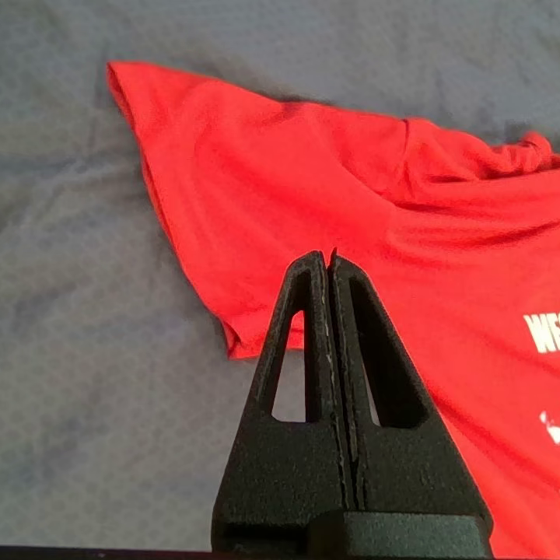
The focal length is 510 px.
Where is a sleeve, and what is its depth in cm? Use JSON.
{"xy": [271, 172], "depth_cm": 25.3}
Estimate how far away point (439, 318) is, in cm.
29.8
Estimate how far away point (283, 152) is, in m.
0.258
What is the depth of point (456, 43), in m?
0.323
